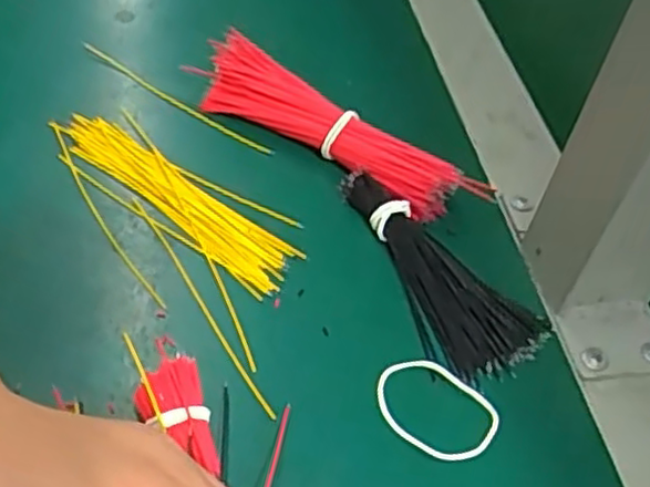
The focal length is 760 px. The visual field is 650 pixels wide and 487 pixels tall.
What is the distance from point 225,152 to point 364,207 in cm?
7.7

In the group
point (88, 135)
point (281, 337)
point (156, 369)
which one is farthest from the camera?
point (88, 135)

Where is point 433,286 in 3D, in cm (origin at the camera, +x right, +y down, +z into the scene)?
(4.4, 1.8, 31.6)

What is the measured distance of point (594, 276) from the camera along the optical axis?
0.30 m

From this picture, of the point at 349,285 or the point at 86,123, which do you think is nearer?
the point at 349,285

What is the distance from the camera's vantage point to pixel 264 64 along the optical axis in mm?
375

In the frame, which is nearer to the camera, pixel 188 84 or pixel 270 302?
pixel 270 302

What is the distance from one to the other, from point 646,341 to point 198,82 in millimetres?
235

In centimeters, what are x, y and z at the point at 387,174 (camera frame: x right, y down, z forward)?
(2.6, -3.0, 33.8)

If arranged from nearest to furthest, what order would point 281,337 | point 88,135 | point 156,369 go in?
point 156,369
point 281,337
point 88,135

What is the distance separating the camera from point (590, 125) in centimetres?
28.0

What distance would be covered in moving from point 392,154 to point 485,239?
0.05m

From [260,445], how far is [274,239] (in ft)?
0.32

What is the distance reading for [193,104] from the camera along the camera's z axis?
0.38 metres

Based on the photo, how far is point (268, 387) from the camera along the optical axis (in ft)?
0.92

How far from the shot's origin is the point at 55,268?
1.050 feet

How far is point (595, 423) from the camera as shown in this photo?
28.4 cm

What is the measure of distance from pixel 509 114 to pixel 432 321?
0.14 m

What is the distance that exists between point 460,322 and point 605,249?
5.8 cm

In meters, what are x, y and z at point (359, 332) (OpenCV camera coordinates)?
(0.013, 0.035, 0.300)

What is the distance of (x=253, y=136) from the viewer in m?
0.37

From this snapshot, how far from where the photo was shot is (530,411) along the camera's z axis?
28.6 centimetres

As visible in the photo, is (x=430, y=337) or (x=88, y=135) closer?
(x=430, y=337)
